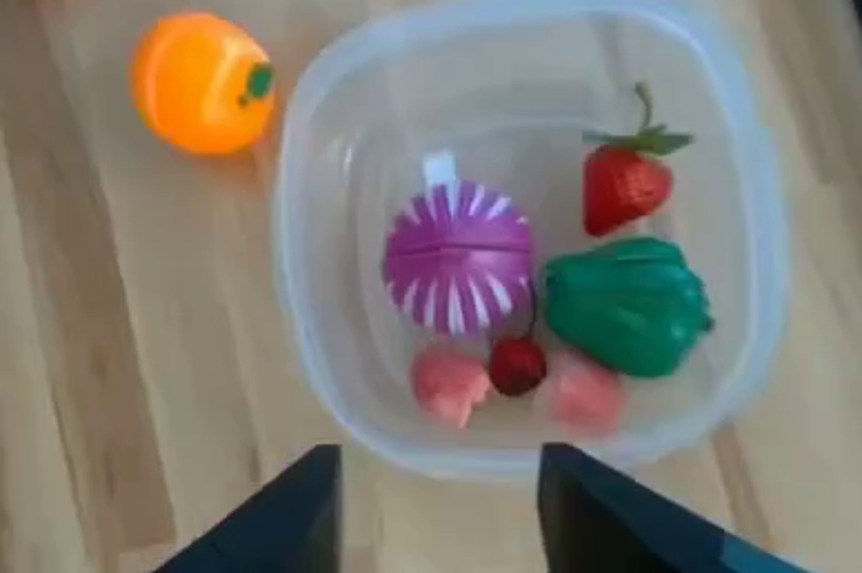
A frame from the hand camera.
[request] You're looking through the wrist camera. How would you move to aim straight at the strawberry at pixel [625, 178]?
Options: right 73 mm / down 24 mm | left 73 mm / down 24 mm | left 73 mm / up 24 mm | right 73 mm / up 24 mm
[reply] right 73 mm / up 24 mm
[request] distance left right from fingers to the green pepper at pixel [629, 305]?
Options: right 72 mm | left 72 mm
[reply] right 72 mm
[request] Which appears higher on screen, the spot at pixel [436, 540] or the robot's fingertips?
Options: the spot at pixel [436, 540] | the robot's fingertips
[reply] the robot's fingertips
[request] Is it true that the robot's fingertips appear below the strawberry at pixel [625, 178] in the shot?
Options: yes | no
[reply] yes
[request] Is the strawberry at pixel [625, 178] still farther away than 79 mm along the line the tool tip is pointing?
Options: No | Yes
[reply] Yes
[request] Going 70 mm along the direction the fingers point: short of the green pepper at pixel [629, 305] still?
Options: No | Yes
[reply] Yes
